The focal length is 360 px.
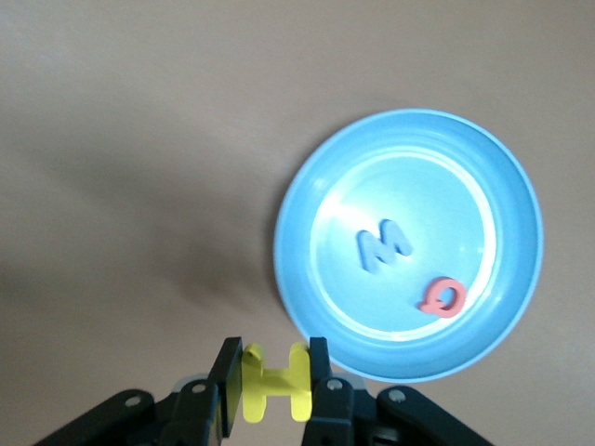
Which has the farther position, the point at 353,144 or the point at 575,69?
the point at 575,69

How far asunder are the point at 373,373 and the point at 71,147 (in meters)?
0.269

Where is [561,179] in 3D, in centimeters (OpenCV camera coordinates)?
(21.3, -3.6, 28.9)

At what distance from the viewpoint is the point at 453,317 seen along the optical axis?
28.0 centimetres

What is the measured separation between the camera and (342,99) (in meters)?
0.266

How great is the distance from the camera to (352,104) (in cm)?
26.7

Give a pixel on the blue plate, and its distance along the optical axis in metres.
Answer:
[503, 214], 0.273 metres

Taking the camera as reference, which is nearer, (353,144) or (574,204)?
(353,144)

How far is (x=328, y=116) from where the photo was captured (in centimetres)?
26.6

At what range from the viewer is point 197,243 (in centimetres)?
26.4

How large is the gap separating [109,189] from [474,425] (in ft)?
1.132

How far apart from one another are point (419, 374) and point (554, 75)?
0.255 meters

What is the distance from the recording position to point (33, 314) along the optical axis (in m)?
0.256

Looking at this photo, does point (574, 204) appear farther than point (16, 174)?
Yes

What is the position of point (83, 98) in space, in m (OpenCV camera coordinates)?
(-0.150, -0.087, 0.247)

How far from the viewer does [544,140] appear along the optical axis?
28.4 cm

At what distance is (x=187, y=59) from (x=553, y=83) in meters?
0.281

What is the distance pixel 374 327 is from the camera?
276 mm
